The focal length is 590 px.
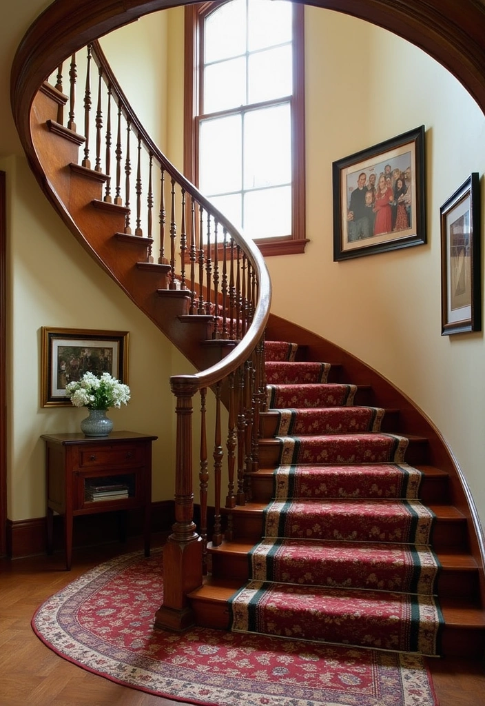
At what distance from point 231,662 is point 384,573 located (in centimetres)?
79

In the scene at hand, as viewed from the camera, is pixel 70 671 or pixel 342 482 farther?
pixel 342 482

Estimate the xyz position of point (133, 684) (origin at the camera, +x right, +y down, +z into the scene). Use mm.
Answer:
(-402, 1226, 2172)

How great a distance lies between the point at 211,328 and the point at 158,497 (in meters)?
1.48

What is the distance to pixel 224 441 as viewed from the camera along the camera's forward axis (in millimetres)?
4375

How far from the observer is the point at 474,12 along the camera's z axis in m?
1.75

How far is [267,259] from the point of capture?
520cm

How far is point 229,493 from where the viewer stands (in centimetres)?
305

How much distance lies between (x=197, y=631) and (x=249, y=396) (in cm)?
122

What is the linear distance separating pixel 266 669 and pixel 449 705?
0.67 m

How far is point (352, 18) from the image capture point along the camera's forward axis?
187 inches

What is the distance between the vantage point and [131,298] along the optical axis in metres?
3.93

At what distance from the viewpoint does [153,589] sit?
3.18 meters

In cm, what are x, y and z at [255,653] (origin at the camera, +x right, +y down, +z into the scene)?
(5, 123, 240)

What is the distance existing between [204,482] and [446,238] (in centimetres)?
195

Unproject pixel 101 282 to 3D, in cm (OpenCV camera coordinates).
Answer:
(-102, -51, 426)

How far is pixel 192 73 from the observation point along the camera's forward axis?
5.75 metres

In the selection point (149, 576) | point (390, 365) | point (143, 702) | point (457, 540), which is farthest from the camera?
point (390, 365)

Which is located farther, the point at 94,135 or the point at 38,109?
the point at 94,135

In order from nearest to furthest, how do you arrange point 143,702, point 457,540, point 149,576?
point 143,702
point 457,540
point 149,576

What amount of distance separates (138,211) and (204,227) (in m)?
1.79

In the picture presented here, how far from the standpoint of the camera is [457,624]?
2348mm
